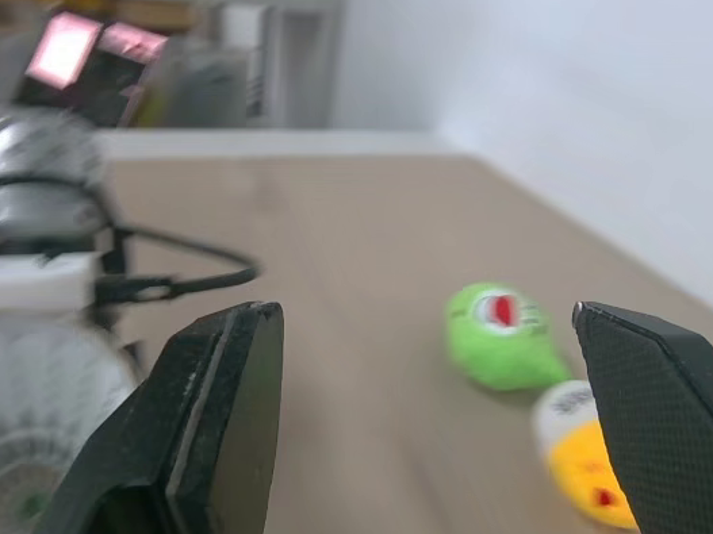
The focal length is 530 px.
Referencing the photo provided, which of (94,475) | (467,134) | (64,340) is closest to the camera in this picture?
(94,475)

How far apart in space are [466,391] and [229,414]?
0.362 m

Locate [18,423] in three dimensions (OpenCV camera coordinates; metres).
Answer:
(-0.104, 0.048, 0.165)

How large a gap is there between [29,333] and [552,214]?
705mm

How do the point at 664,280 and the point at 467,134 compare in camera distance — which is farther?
the point at 467,134

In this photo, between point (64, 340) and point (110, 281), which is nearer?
point (64, 340)

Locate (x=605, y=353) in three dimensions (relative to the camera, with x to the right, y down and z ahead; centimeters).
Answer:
(4.4, 1.5, 9.1)

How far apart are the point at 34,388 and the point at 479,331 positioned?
0.311 meters

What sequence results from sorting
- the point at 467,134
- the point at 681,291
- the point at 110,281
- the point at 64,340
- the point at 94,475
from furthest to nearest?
the point at 467,134, the point at 681,291, the point at 110,281, the point at 64,340, the point at 94,475

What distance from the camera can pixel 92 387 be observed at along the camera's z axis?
169 mm

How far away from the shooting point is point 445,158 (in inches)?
34.81

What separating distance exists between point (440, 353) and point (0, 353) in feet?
1.080

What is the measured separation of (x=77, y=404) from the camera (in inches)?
6.62

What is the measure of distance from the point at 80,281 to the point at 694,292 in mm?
601

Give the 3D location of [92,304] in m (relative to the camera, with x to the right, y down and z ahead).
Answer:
(-0.104, 0.015, 0.212)

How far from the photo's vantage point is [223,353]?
2.86 inches

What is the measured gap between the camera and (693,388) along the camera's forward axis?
66 millimetres

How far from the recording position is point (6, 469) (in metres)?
0.163

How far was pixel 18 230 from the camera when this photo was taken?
0.835 ft

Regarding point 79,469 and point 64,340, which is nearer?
point 79,469

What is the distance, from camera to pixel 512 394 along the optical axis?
404 millimetres

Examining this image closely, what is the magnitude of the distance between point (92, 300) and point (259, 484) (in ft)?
0.538

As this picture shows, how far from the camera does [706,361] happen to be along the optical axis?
0.069 m
